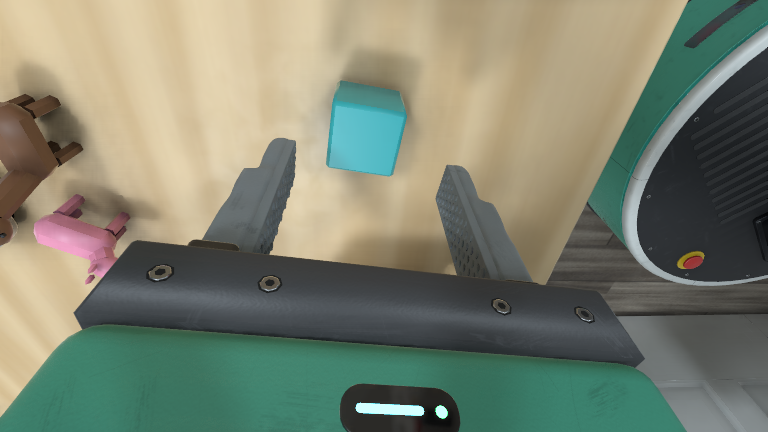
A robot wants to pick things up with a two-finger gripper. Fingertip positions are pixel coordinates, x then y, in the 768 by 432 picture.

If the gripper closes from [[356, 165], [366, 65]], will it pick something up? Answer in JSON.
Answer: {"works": true}

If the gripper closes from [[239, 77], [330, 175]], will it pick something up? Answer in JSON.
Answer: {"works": false, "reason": "slips"}

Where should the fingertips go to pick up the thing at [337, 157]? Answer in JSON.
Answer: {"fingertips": [[314, 112], [414, 129]]}

